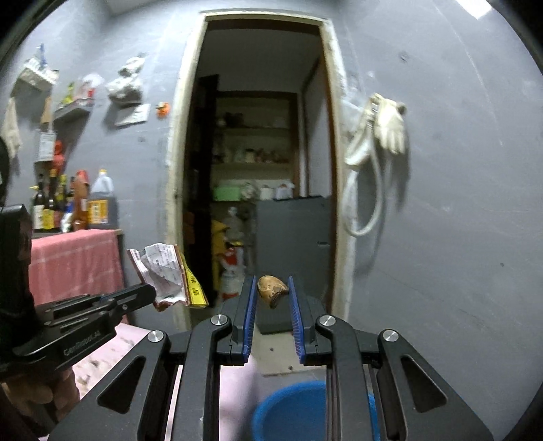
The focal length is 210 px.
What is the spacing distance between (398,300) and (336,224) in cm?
42.4

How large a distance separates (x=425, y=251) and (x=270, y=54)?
68.76 inches

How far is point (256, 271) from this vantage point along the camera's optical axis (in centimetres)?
116.7

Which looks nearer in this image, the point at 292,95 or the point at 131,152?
the point at 131,152

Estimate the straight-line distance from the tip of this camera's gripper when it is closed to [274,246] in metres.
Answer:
1.030

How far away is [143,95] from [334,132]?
892mm

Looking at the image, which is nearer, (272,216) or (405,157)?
(405,157)

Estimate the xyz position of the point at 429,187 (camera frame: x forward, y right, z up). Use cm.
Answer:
(48.3, 47.8, 11.5)

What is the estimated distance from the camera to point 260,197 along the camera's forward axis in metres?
1.981

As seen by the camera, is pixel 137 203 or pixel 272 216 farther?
pixel 272 216

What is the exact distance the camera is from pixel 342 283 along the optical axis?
33.35 inches

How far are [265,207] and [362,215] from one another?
1.729 ft

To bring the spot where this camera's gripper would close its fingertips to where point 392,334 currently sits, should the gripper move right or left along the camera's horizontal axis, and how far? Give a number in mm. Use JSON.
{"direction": "right", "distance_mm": 45}

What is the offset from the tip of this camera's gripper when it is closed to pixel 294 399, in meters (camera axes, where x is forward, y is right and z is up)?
(0.229, 0.057, -0.366)

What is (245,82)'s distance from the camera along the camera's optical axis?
1744 millimetres

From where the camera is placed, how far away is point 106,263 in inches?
22.38

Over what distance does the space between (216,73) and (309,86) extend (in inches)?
35.11

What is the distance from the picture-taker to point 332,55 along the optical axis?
765mm

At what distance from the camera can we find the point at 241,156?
1998 mm

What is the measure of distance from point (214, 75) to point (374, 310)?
81.74 inches

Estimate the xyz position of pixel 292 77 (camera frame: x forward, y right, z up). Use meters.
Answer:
(1.657, 0.220, 1.456)

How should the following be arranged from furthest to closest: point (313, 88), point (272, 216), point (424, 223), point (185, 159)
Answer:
point (313, 88), point (272, 216), point (185, 159), point (424, 223)

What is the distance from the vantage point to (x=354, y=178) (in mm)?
676

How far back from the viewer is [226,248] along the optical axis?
176.5 centimetres

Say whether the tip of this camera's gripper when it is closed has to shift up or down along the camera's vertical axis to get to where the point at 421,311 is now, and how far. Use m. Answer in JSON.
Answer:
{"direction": "down", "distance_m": 0.233}

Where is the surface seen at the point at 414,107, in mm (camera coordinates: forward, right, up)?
(476, 475, 389)

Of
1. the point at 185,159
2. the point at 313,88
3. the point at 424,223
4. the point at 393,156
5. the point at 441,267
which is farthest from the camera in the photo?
the point at 313,88
